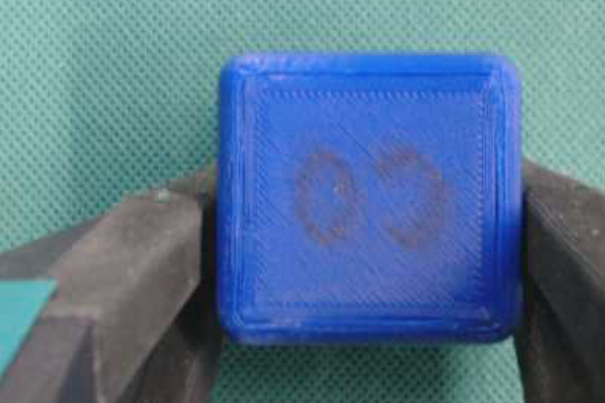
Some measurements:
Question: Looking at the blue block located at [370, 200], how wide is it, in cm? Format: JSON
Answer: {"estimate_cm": 4.0}

